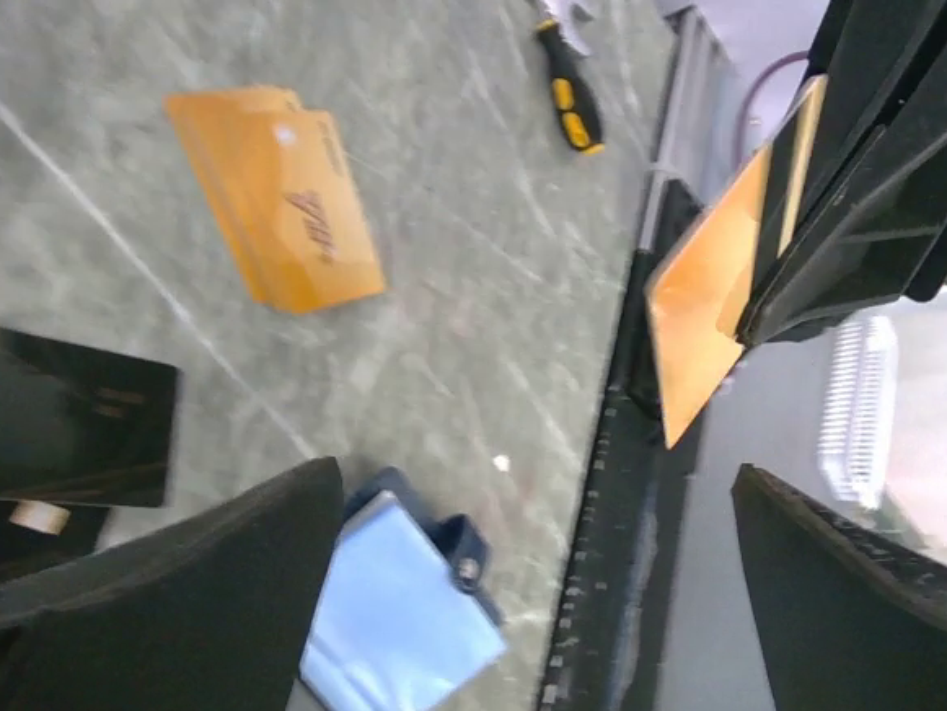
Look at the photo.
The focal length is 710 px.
Q1. If two balls were rolled at equal speed straight from the camera, one to the dark credit card near (20, 416) and one to the screwdriver near (572, 97), which object would be hit later, the screwdriver near (572, 97) or the dark credit card near (20, 416)?
A1. the screwdriver

Q2. If the photo is flipped horizontally, on which side of the dark credit card near (20, 416) would the screwdriver near (572, 97) appear: left or right?
A2. left

Q3. If the photo were read like a map with north at the top, which of the screwdriver near (572, 97) or the dark credit card near (20, 416) would be further south?
A3. the dark credit card

Q4. When the dark credit card near (20, 416) and the screwdriver near (572, 97) are slid together sideways, which edge of the dark credit card near (20, 416) makes contact, left or right?
A4. right

Q5. For which would a laser rangefinder at the camera measure a longer light flight time: the dark credit card near (20, 416) or the screwdriver near (572, 97)?
A5. the screwdriver

Q6. Which side of the photo, bottom or top, should a crop start from so that the dark credit card near (20, 416) disappears before the screwdriver near (572, 97)?
A6. bottom

